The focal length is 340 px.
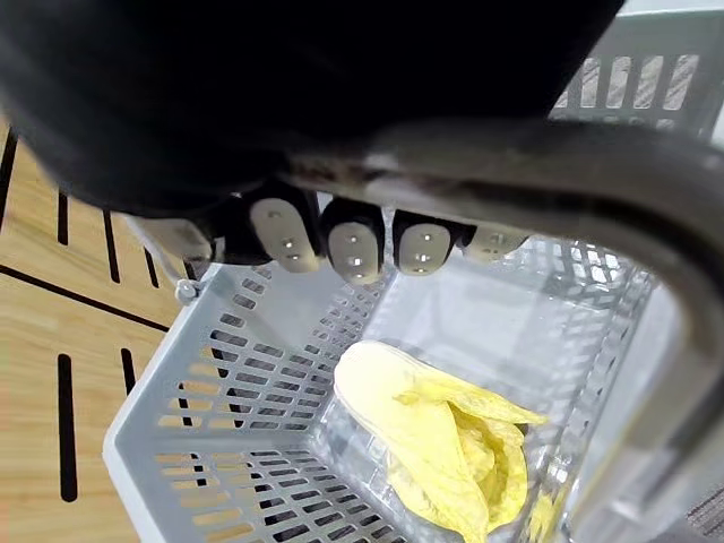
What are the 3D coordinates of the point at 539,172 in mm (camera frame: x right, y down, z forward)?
(24, -14, 44)

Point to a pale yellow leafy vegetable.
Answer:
(434, 436)

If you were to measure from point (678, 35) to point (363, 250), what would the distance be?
17.1 cm

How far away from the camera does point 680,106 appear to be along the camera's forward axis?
0.159 meters

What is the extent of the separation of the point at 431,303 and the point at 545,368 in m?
0.113

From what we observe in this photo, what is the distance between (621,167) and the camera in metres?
0.039

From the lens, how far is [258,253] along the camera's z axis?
93 mm

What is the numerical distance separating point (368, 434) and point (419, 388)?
3.50 inches

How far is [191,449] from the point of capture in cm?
24.2

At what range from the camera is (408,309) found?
0.354m

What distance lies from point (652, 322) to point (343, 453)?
0.290 metres

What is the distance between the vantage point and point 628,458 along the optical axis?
64 mm

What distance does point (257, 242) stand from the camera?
0.089m

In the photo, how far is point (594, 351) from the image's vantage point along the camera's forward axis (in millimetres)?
266

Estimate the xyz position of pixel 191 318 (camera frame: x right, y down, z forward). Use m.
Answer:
(-0.108, 0.023, 0.230)

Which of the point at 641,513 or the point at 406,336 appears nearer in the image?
the point at 641,513

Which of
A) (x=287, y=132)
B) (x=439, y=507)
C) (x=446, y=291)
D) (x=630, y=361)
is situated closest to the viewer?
(x=287, y=132)

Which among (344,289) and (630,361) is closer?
(630,361)
